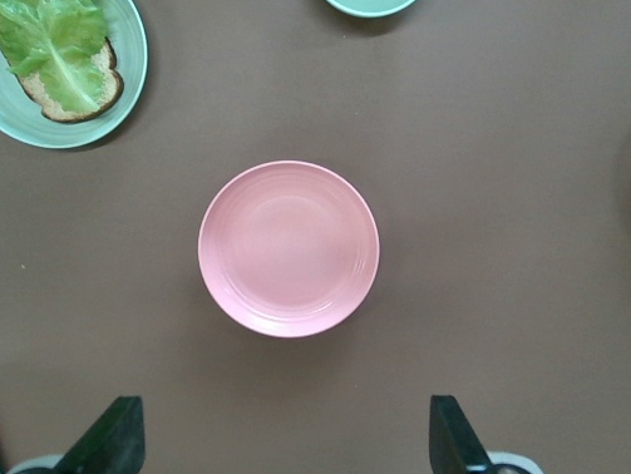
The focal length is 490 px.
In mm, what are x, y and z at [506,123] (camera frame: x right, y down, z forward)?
(212, -127, 535)

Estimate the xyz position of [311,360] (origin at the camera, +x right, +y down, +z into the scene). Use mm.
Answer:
(-4, 146, 581)

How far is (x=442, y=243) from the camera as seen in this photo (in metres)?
0.558

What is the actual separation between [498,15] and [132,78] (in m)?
0.400

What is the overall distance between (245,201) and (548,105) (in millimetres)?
354

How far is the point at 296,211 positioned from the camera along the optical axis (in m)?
0.548

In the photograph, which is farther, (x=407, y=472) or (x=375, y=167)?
(x=407, y=472)

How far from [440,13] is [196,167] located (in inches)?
12.40

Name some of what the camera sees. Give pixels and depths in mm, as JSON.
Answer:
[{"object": "pink plate", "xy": [289, 250], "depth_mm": 556}]

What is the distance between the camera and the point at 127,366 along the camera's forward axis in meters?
0.580

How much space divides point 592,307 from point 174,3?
0.587m

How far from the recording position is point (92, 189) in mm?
543

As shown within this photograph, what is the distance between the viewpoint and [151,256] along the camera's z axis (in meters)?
0.558

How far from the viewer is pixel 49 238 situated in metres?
0.552

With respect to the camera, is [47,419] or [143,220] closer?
[143,220]

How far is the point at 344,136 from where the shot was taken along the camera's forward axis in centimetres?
53.6

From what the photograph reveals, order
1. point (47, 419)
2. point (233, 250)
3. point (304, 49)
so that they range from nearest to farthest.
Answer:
point (304, 49), point (233, 250), point (47, 419)

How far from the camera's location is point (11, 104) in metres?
0.516
